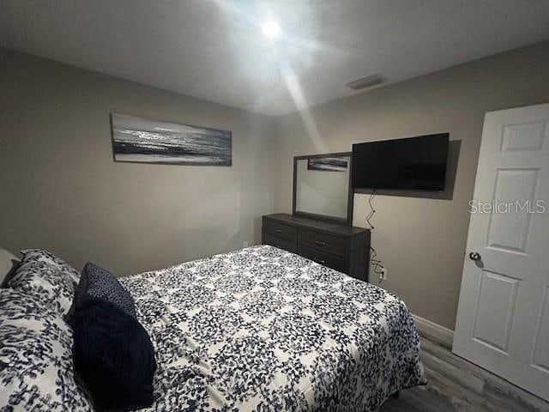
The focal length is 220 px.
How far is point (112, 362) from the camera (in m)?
0.78
